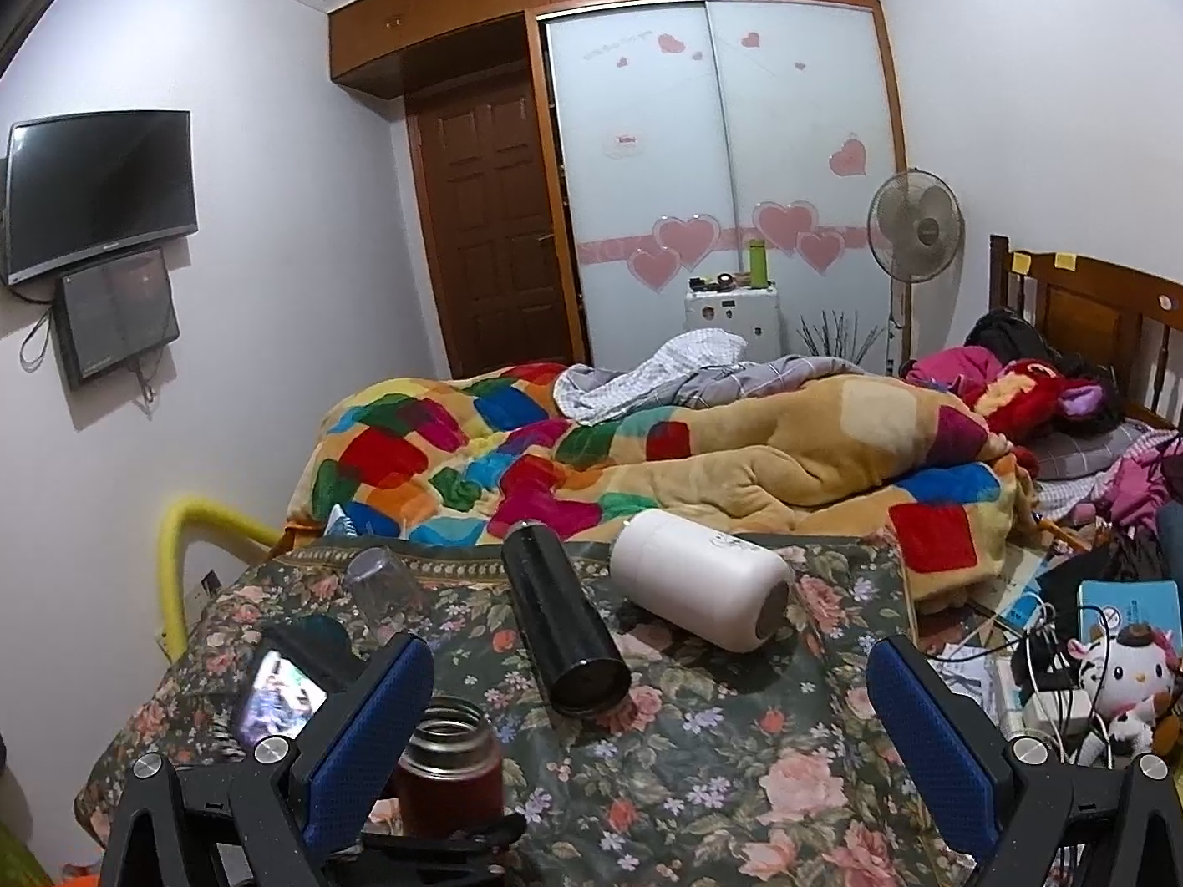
- the white bottle tip-to-tip length: 5.7 inches
- the colourful quilt at pixel column 422, row 462/the white bottle closer to camera: the white bottle
- the white bottle_width: 3.1 inches
